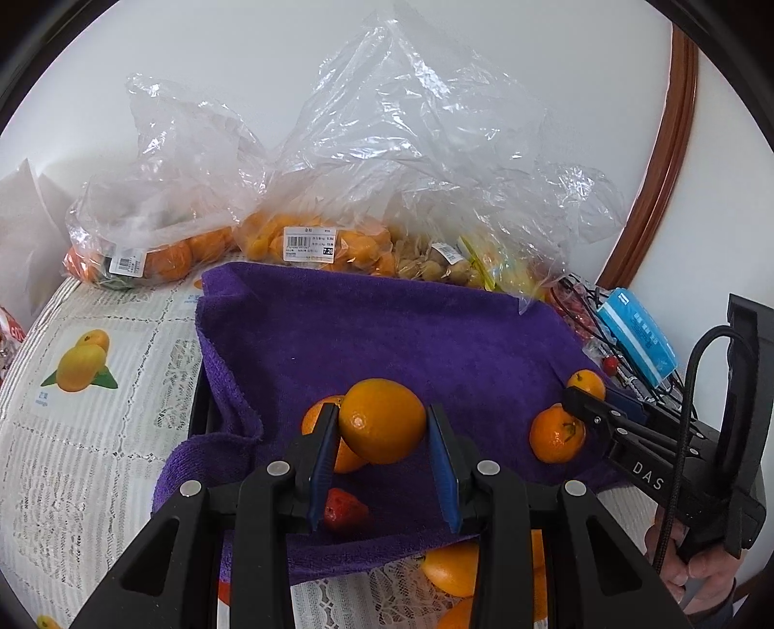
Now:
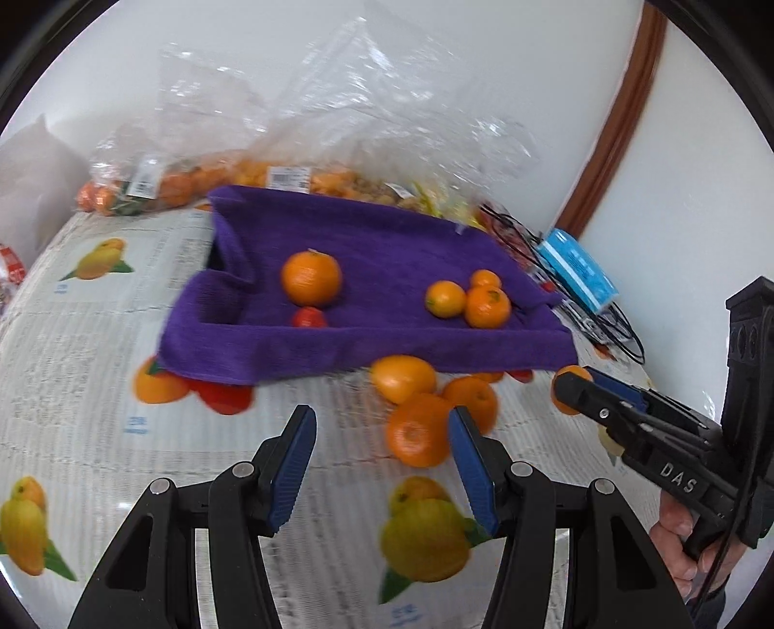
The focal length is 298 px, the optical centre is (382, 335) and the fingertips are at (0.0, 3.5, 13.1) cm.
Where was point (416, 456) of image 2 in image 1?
out of view
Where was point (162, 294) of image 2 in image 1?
[149, 435]
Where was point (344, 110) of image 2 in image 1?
[378, 160]
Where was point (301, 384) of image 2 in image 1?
[334, 580]
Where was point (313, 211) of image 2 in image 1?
[340, 295]
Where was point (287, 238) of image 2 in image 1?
[307, 339]
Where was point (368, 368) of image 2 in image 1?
[418, 556]
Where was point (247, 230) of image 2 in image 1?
[253, 332]
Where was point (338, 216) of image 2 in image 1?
[373, 300]
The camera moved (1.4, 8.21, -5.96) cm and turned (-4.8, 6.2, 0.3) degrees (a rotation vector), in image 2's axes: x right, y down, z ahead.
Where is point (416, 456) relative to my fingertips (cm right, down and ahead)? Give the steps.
Same point in image 1: out of view, so can't triangulate
Depth by eye: about 14.9 cm
Right of the camera: about 1.8 cm
Down from the camera: about 6.5 cm
Offset = (right, down, depth) - fingertips = (1.8, 6.5, 14.9) - (0.0, 3.5, 13.1) = (1.8, 3.0, 1.8) cm
Between the fingers? no
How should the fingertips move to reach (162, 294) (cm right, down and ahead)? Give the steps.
Same point in image 1: (149, 435)
Lens distortion: too large to triangulate
Depth by eye: about 18.2 cm
Right of the camera: about -17.0 cm
Down from the camera: about -3.2 cm
Offset = (right, down, depth) - fingertips = (-17.0, -3.2, 18.2) - (0.0, 3.5, 13.1) = (-17.0, -6.7, 5.1) cm
Between the fingers? no
